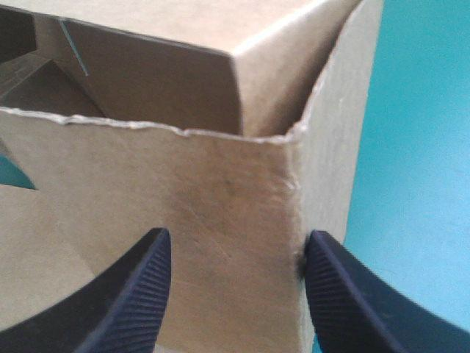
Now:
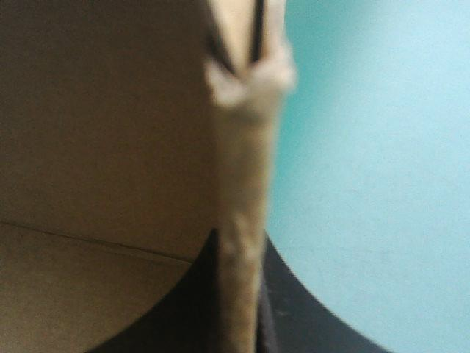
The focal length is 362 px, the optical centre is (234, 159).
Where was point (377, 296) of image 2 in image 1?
[453, 260]
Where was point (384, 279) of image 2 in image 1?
[465, 247]
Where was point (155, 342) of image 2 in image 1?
on the gripper
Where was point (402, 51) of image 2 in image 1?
out of view
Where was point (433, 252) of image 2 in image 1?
out of view
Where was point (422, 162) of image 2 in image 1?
out of view
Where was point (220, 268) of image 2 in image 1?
on the gripper
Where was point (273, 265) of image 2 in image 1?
on the gripper
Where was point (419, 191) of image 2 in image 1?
out of view
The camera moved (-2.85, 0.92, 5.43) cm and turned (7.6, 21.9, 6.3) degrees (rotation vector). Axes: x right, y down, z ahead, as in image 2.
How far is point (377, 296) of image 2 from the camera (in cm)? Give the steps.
In image 1: (453, 260)
Lens distortion: small
Corrected for the turn = (453, 260) rotated by (-7.6, -21.9, -6.3) degrees = (309, 280)
Disparity in x = 309 − 377 = -68 px
Pixels from centre = 309 − 234 = 75 px
Depth = (focal length × move right − pixels from centre × move ahead) / disparity = (362 × (-2.85) − 75 × 5.43) / (-68) = (-1031.7 − 407.25) / (-68) = -1438.95 / (-68) = 21.2 cm
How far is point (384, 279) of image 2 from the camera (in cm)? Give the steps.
In image 1: (465, 247)
Lens distortion: small
Corrected for the turn = (465, 247) rotated by (-7.6, -21.9, -6.3) degrees = (316, 266)
Disparity in x = 316 − 384 = -68 px
Pixels from centre = 316 − 234 = 82 px
Depth = (focal length × move right − pixels from centre × move ahead) / disparity = (362 × (-2.85) − 82 × 5.43) / (-68) = (-1031.7 − 445.26) / (-68) = -1476.96 / (-68) = 21.7 cm
